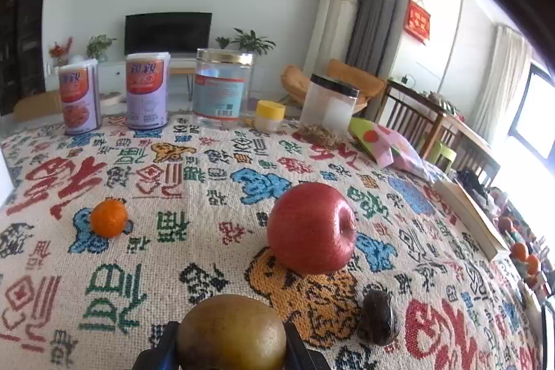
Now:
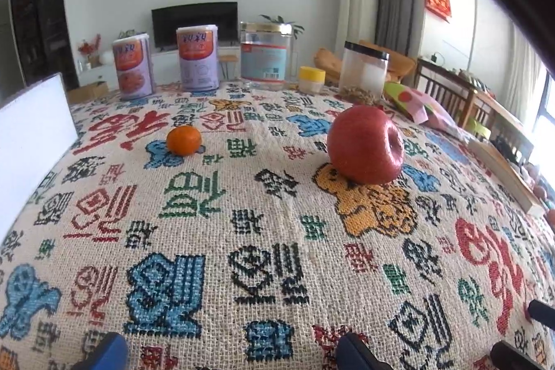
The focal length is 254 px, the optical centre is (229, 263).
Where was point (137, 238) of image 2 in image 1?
[60, 352]
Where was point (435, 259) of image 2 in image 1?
[372, 365]
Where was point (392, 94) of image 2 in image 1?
[357, 133]
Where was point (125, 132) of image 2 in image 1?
[57, 189]
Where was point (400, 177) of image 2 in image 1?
[351, 257]
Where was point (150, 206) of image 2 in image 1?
[72, 312]
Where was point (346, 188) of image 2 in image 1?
[283, 285]
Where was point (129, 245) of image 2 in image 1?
[53, 360]
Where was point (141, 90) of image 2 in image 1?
[85, 125]
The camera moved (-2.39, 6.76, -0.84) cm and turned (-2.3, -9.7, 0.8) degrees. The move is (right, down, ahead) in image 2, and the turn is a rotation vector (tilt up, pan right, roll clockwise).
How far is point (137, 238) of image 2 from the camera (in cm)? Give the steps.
Same point in image 1: (60, 352)
Lens distortion: too large to triangulate
Depth by eye ≈ 15.2 cm
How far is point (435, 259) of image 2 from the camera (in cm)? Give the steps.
Same point in image 1: (372, 365)
Lens distortion: too large to triangulate
Depth by eye ≈ 13.8 cm
